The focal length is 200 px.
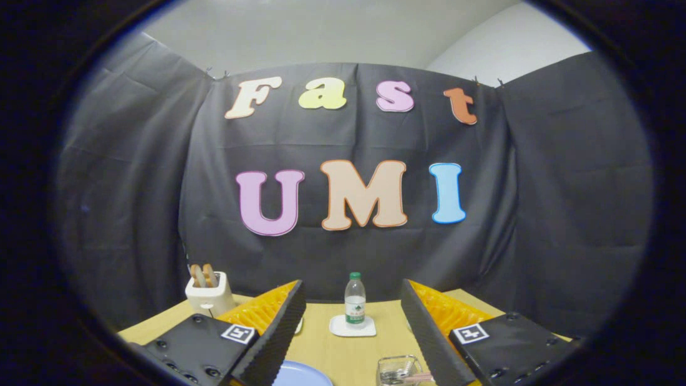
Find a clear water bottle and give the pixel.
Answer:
(355, 300)

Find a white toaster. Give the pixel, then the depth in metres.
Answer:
[209, 295], 0.393 metres

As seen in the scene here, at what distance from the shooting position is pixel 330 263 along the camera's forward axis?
2.422 feet

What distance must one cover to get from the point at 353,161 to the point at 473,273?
76.5 cm

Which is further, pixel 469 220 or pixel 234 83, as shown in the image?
pixel 234 83

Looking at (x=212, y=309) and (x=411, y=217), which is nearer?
(x=212, y=309)

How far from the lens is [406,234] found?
2.427 ft

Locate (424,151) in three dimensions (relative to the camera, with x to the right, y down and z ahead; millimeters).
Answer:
(331, -198, 779)

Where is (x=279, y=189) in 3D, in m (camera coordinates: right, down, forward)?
(-0.250, -0.016, 0.774)

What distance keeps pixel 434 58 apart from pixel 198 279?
2.436 meters

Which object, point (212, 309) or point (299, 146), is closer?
point (212, 309)

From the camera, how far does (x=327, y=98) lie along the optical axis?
0.826 m

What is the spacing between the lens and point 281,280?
0.735 metres

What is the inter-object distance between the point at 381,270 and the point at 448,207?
0.396 meters

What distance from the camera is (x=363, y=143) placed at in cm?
79.1

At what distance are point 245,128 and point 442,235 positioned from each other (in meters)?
1.001

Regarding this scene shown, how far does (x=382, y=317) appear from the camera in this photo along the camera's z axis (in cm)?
55.0

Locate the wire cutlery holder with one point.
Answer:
[396,376]

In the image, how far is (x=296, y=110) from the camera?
0.819 meters

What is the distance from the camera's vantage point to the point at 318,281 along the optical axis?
73.2cm

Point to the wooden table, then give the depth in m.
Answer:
(357, 353), 0.361 m

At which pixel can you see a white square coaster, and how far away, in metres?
(353, 326), 0.473 metres
